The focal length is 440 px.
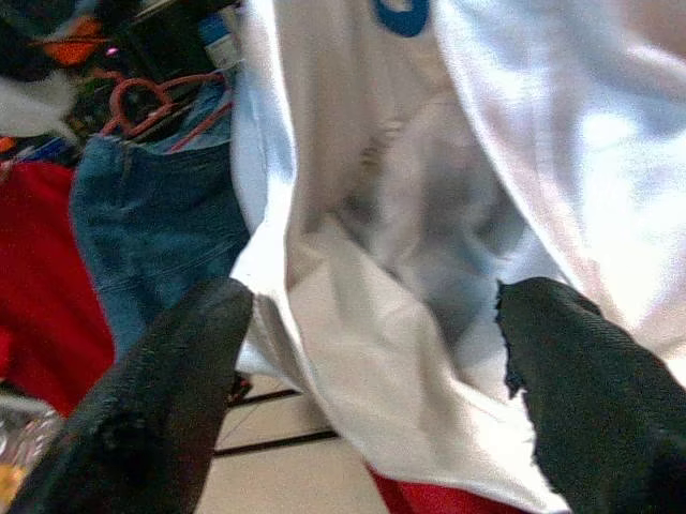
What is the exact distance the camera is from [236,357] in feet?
0.32

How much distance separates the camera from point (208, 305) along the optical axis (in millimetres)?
90

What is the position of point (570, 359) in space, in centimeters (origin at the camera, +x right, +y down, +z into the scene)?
(3.8, 1.8, 7.1)

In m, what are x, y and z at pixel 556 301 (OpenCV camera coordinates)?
(0.045, 0.010, 0.090)

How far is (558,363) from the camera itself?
72 millimetres

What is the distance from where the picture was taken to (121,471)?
0.06 meters

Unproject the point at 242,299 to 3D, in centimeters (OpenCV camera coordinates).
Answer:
(-2.2, 1.0, 9.5)

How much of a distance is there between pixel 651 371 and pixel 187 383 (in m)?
0.08

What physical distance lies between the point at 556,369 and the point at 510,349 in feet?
0.06

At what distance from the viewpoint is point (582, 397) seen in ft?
0.22

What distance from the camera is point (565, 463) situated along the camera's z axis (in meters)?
0.07

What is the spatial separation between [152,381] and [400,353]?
84 millimetres

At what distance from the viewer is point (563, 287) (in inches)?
3.90

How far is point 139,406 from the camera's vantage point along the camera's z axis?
0.06 metres

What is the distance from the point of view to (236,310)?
0.306 feet

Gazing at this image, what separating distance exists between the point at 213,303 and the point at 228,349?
0.40 inches
